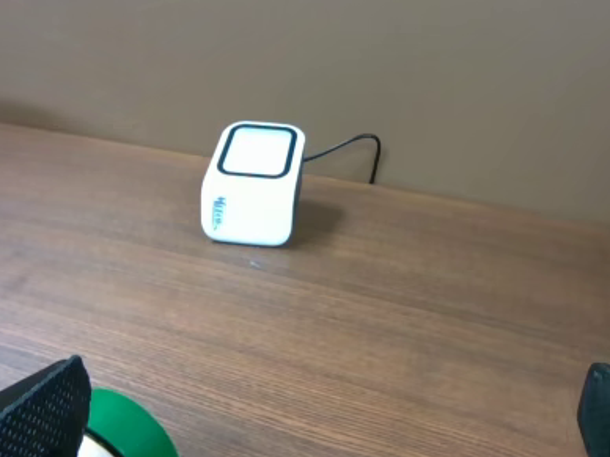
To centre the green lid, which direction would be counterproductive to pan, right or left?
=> right
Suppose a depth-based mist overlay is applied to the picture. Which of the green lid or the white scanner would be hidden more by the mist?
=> the white scanner
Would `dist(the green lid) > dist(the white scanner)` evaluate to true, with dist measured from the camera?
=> no
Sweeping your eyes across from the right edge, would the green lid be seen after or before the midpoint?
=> after
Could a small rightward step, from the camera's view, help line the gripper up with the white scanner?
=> no
